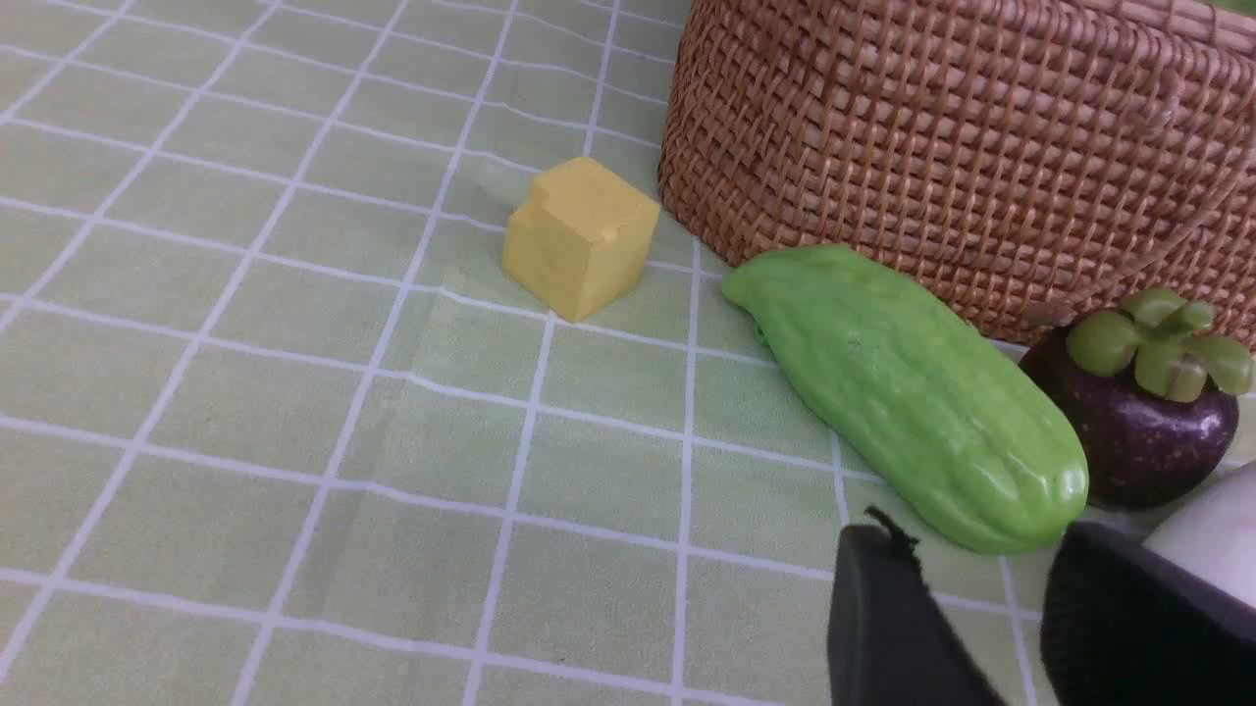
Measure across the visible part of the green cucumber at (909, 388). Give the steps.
Actual size ≈ 5.1 cm
Edges: (854, 445), (970, 325)
Size in the image = √((970 - 854)² + (445 - 325)²) = 167 px
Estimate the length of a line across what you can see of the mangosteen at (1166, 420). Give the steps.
Actual size ≈ 5.9 cm
Edges: (1110, 309), (1198, 484)
Size in the image = √((1198 - 1110)² + (484 - 309)²) = 196 px
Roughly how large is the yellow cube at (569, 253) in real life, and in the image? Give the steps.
Actual size ≈ 4.8 cm
Edges: (539, 297), (621, 179)
Size in the image = √((621 - 539)² + (297 - 179)²) = 144 px
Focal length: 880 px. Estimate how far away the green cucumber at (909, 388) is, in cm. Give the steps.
Distance from the camera = focal length × actual size / size in the image = 880 × 5.1 / 167 = 26.9 cm
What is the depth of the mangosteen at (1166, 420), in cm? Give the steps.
Distance from the camera = focal length × actual size / size in the image = 880 × 5.9 / 196 = 26.5 cm
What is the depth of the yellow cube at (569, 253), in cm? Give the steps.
Distance from the camera = focal length × actual size / size in the image = 880 × 4.8 / 144 = 29.3 cm
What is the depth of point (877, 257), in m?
0.315
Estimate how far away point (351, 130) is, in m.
0.345
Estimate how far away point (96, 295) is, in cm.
26.1
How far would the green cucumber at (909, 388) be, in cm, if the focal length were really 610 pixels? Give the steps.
Distance from the camera = focal length × actual size / size in the image = 610 × 5.1 / 167 = 18.6 cm
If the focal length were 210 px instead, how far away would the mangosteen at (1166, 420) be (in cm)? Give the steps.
Distance from the camera = focal length × actual size / size in the image = 210 × 5.9 / 196 = 6.3 cm
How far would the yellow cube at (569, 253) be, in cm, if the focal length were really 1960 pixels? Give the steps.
Distance from the camera = focal length × actual size / size in the image = 1960 × 4.8 / 144 = 65.3 cm
